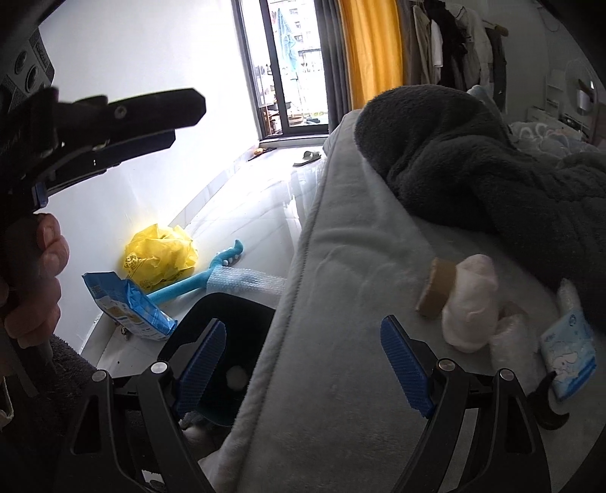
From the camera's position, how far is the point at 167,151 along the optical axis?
3.344ft

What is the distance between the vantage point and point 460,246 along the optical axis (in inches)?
9.14

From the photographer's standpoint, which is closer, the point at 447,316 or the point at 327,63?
the point at 447,316

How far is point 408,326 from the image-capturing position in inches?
6.41

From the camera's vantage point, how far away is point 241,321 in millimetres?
441

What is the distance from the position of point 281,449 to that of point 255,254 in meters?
0.878

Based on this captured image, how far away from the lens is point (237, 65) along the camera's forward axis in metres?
1.500

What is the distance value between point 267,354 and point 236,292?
0.645 m

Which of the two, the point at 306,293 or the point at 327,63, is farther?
the point at 327,63

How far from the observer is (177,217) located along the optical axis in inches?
45.62

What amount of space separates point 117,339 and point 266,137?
218.3 cm

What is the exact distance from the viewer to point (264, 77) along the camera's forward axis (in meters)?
1.744

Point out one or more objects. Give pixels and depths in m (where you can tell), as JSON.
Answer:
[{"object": "slipper", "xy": [306, 157], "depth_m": 1.675}, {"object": "blue long-handled toy", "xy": [197, 276], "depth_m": 0.822}, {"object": "blue-white tissue pack", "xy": [568, 352]}, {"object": "bed", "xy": [341, 322], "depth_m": 0.179}, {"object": "cardboard tissue roll core", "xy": [435, 288], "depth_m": 0.142}, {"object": "blue snack bag", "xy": [128, 307], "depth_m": 0.510}]

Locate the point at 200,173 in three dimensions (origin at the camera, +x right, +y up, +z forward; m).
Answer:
(-0.657, 0.529, 1.333)

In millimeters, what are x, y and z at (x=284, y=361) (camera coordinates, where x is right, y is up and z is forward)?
(-14, -81, 166)

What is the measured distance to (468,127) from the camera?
8.61 inches

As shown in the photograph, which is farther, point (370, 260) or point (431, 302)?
point (370, 260)

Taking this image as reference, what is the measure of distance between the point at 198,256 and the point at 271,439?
100.2 centimetres
